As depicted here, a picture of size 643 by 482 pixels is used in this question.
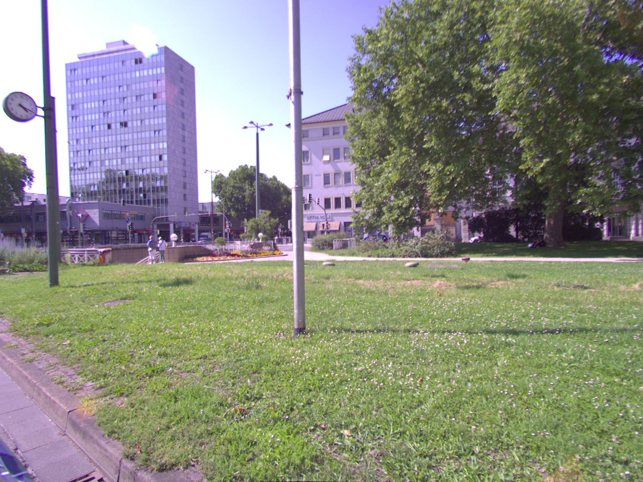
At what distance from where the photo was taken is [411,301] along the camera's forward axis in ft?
22.2

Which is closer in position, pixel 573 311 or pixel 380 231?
pixel 573 311

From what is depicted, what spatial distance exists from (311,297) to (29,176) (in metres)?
91.9

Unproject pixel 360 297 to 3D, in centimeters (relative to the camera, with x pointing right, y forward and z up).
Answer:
(68, 704, -96)

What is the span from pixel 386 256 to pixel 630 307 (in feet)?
60.1

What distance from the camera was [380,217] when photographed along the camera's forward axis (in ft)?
92.5

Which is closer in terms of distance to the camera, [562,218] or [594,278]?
[594,278]

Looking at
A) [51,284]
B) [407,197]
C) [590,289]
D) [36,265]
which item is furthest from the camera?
[407,197]

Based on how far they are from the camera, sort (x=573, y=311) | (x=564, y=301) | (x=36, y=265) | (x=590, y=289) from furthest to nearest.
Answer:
1. (x=36, y=265)
2. (x=590, y=289)
3. (x=564, y=301)
4. (x=573, y=311)

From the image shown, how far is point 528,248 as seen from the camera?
28.2m

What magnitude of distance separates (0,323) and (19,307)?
1.52 metres

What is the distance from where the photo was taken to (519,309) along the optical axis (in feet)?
19.8

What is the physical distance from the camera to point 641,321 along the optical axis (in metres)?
5.17

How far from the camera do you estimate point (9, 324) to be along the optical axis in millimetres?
6483

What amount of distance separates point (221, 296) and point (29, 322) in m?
3.21

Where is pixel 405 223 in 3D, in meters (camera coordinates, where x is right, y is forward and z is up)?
(5.57, 26.91, 1.12)

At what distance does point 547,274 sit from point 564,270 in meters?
2.01

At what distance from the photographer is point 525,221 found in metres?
35.8

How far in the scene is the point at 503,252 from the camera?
2479 cm

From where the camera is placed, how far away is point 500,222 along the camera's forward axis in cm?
3557

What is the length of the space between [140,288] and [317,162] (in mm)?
54836

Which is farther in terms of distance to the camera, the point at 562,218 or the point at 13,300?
the point at 562,218

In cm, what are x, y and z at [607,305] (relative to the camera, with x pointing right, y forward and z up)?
(434, 627, -95)
